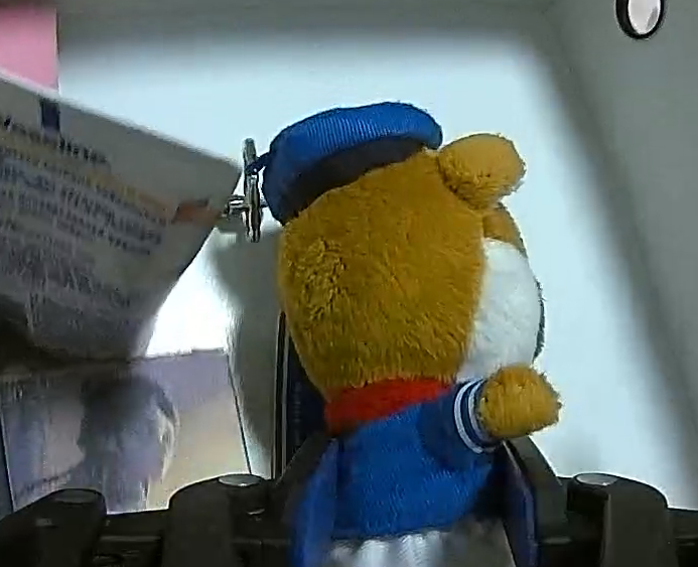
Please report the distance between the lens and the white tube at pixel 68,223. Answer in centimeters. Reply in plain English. The white tube at pixel 68,223 lies at roughly 11.7 centimeters from the camera.
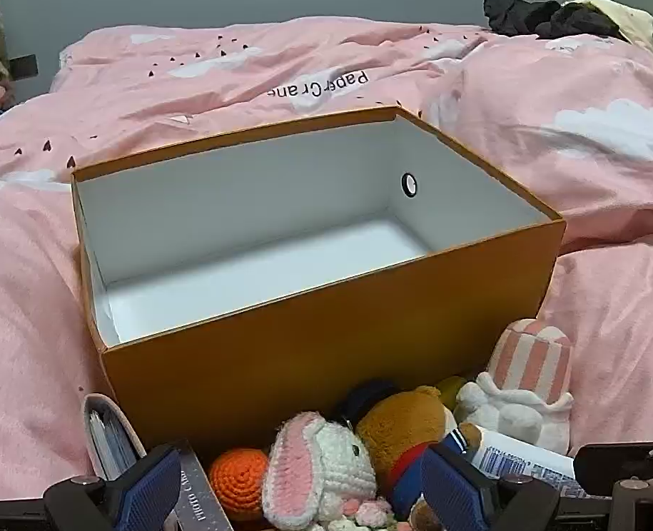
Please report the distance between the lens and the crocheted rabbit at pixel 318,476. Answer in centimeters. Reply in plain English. The crocheted rabbit at pixel 318,476 lies at roughly 24.5 centimeters from the camera.
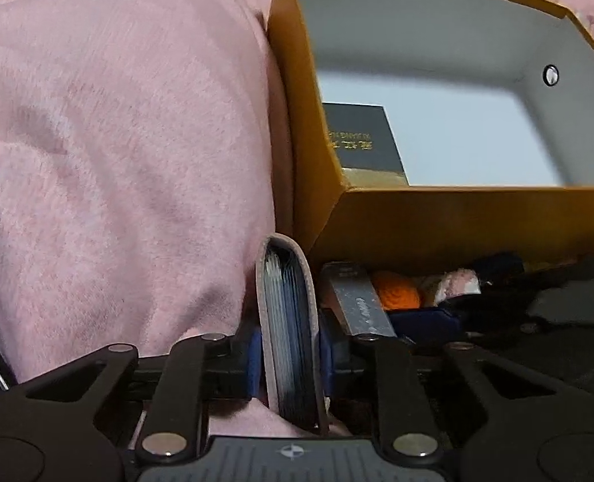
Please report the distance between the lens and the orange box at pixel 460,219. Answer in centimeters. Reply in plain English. The orange box at pixel 460,219 lies at roughly 20.3 centimeters from the camera.
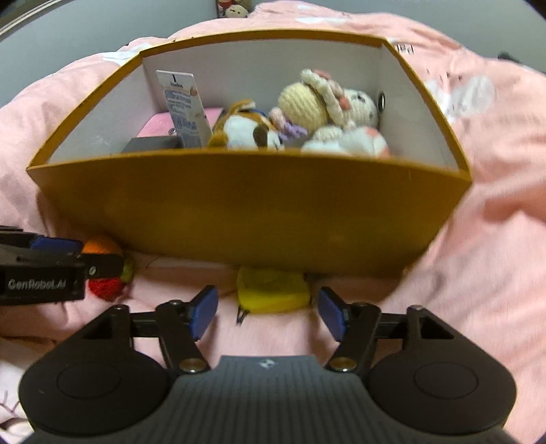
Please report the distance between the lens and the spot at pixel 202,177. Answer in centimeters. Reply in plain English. The spot at pixel 202,177 lies at roughly 11.6 centimeters from the camera.
